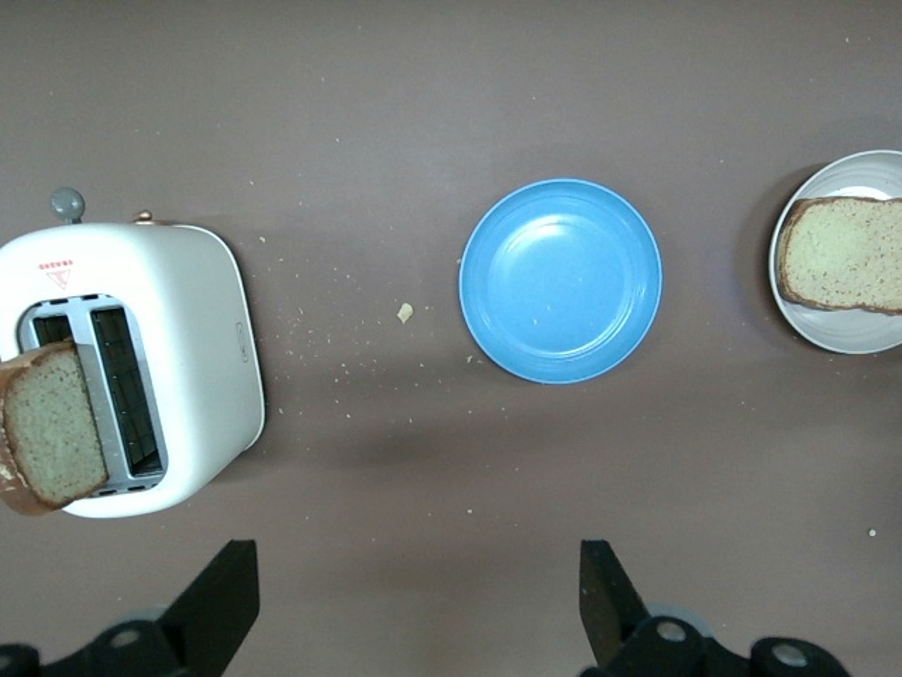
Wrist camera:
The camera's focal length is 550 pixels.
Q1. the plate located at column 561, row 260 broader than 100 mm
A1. yes

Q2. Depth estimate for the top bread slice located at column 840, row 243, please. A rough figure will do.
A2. 532 mm

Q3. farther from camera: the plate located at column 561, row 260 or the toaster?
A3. the plate

